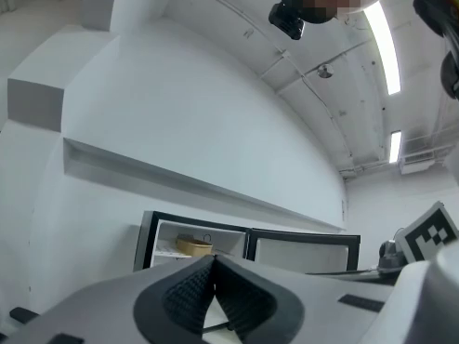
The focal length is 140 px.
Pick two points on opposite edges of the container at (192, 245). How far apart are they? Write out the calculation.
Actual size: about 14.0 cm
Edge pixels: (177, 247), (212, 247)
Size in the image = 212 - 177 = 35 px
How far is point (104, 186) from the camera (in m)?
0.670
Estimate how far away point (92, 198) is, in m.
0.627
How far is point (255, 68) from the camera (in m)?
1.396
